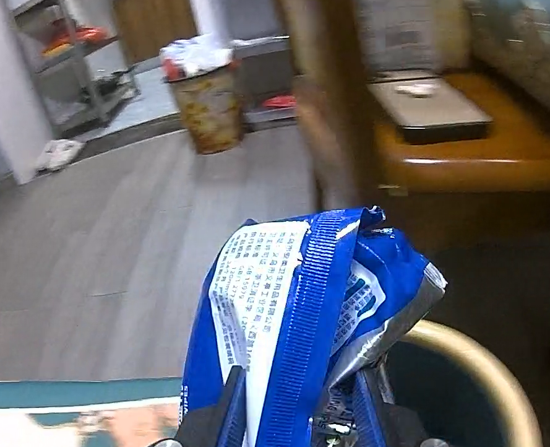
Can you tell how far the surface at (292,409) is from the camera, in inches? Approximately 3.8 in.
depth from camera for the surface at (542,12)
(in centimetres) Looks like 19.7 cm.
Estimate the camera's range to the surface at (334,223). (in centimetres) 12.0 cm, roughly.
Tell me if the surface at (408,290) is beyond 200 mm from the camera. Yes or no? No.
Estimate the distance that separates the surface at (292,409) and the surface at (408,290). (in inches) Just about 2.0 in.
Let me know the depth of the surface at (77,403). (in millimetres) That's 346 mm.
